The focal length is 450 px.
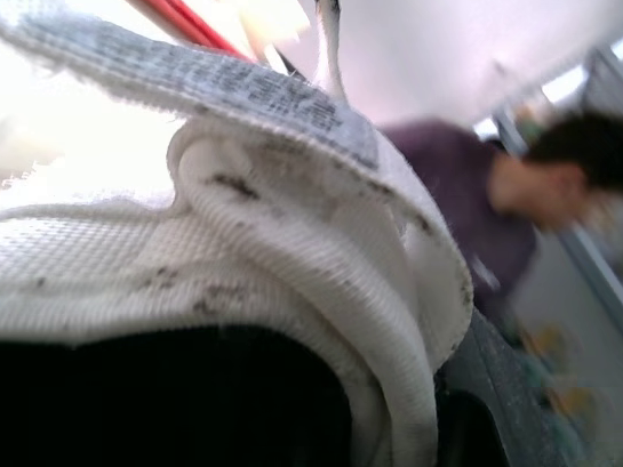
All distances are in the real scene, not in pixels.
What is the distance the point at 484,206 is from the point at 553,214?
0.459 ft

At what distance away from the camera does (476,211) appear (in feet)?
3.166

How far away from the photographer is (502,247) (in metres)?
0.953

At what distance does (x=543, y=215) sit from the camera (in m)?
0.927

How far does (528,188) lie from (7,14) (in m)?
0.991

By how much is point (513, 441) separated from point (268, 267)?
39 mm

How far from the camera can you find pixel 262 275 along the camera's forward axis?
0.058 m

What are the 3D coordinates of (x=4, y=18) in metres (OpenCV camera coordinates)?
(-0.048, -0.034, 0.070)

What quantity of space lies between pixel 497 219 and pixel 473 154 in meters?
0.159

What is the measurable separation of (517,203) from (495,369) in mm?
967

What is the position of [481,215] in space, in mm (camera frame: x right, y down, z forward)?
(370, -40, 964)

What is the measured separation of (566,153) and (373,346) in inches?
38.78

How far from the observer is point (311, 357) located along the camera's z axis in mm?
58

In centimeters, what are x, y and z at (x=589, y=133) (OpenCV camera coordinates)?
(55.3, -20.0, 86.5)

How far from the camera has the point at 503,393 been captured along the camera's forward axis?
0.205 feet

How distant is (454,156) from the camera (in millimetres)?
1003

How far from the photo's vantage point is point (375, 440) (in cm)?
6.1

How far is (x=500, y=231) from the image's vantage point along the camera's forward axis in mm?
958
